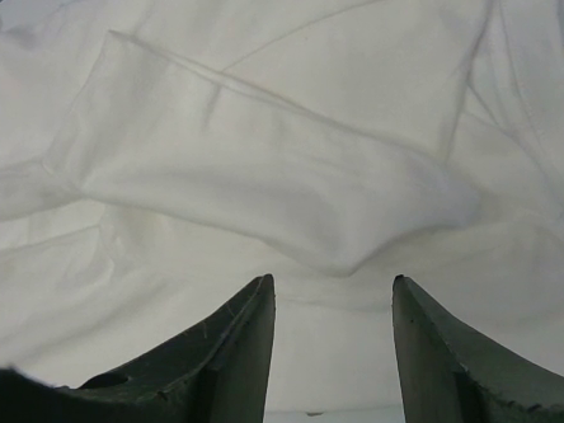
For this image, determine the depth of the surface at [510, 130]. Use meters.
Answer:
Maybe 0.192 m.
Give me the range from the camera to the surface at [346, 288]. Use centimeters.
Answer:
It's roughly 22.8 cm from the lens.
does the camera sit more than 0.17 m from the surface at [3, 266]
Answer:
yes
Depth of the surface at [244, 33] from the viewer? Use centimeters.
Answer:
Looks like 22.0 cm.
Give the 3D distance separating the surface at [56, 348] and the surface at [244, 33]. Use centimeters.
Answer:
21.7 cm or so.
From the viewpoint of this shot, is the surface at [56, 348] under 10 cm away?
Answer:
no
